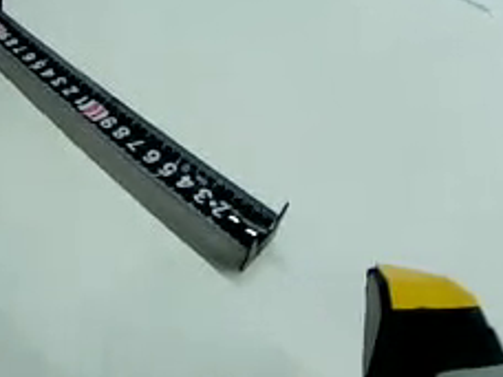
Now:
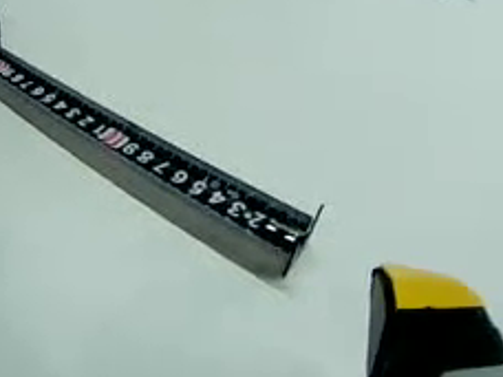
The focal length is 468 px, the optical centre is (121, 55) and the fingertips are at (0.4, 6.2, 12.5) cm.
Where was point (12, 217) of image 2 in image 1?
out of view
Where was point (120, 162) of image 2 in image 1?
[96, 135]
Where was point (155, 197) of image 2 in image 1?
[126, 175]
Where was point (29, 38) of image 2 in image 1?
[36, 2]
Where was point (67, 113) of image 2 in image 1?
[53, 81]
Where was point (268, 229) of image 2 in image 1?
[231, 220]
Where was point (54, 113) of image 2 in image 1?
[40, 80]
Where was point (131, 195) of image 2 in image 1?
[104, 170]
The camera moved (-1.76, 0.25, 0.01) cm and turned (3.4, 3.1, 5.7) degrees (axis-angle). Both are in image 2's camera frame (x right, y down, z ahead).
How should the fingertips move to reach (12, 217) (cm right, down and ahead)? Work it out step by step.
In image 1: out of view, so can't triangulate
Depth ~ 19.7 cm
Right of the camera ~ -4.9 cm
Down from the camera ~ 7.2 cm
Offset = (right, down, depth) - fingertips = (-4.9, 7.2, 19.7) - (0.4, 6.2, 12.5) = (-5.3, 1.0, 7.2) cm
If I closed now, would that point be between the fingertips? no
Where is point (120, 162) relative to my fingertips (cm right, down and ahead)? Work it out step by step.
In image 1: (96, 135)
Lens distortion: small
With the camera's turn undone = (96, 135) rotated by (-3.4, -3.1, -5.7) degrees = (80, 168)
Parallax in x = 80 - 120 = -40 px
Pixels from centre = 80 - 121 = -41 px
Depth = (focal length * move right - pixels from centre * move ahead) / parallax = (468 * (-1.76) - (-41) * 0.01) / (-40) = (-823.68 - (-0.41)) / (-40) = -823.27 / (-40) = 20.6 cm
Right of the camera = (x - centre x) * depth / focal length = (120 - 121) * 20.6 / 468 = 0.0 cm
Down from the camera = (y - centre y) * depth / focal length = (162 - 55) * 20.6 / 468 = 4.7 cm
Offset = (right, down, depth) - fingertips = (0.0, 4.7, 20.6) - (0.4, 6.2, 12.5) = (-0.4, -1.5, 8.1) cm
If I closed now, would that point be between the fingertips? no
